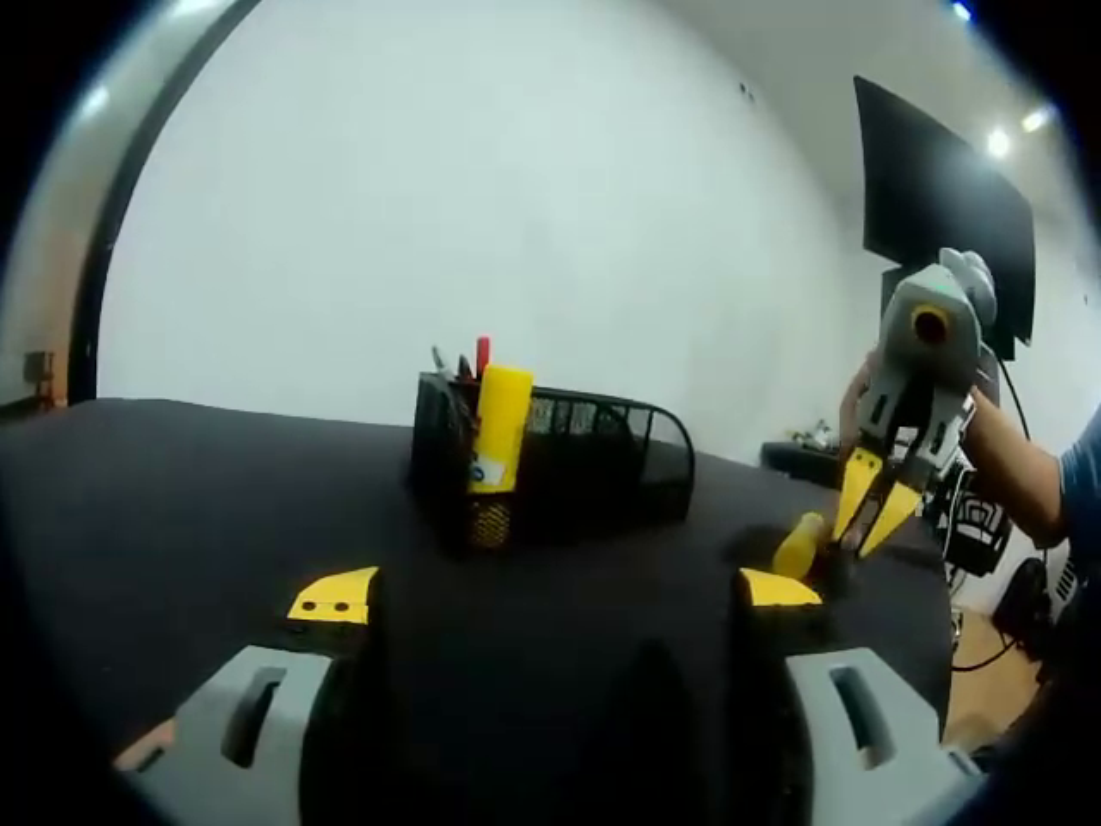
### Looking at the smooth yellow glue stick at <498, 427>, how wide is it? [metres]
~0.028 metres.

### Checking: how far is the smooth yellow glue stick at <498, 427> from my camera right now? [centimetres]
~20.7 centimetres.

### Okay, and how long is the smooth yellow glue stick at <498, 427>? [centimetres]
~7.3 centimetres.

